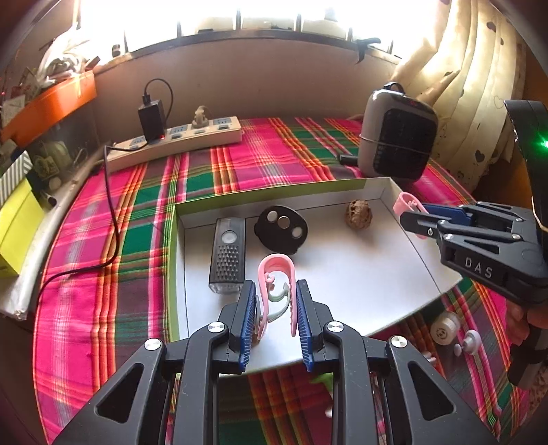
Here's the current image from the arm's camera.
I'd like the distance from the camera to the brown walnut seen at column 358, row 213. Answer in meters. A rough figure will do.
0.19 meters.

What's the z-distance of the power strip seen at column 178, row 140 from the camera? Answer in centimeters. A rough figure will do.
About 30 centimeters.

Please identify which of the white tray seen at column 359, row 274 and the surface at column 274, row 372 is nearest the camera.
The surface at column 274, row 372, I think.

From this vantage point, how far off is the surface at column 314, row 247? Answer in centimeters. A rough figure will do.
Close to 19 centimeters.

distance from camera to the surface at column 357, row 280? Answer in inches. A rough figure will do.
Estimated at 7 inches.

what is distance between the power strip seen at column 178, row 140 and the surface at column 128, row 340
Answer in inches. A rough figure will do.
Around 12 inches, point to point.

